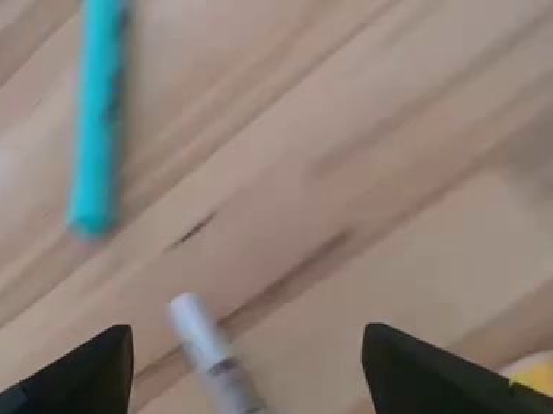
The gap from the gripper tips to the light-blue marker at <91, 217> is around 118 millimeters.
